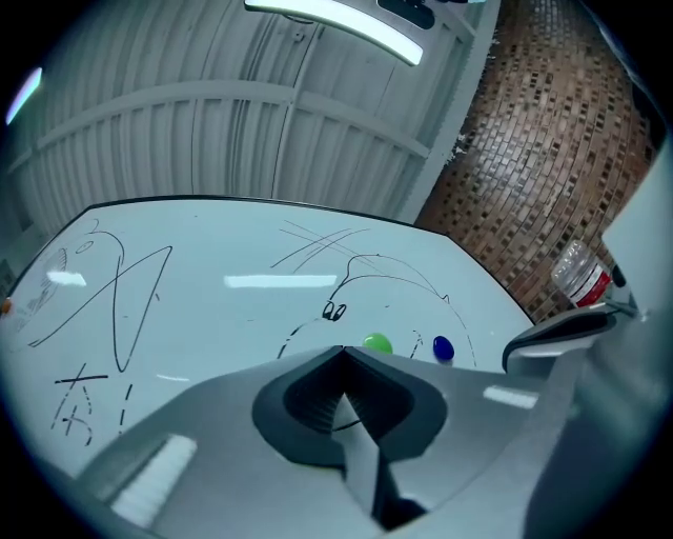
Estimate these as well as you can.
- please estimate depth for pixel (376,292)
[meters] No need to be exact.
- 0.20 meters
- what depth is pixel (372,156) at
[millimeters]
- 1354 millimeters
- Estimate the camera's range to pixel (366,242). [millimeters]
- 293 millimeters
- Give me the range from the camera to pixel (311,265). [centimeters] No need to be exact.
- 20 centimeters
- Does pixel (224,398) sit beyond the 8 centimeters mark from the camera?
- Nope
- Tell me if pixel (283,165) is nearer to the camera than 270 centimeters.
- Yep
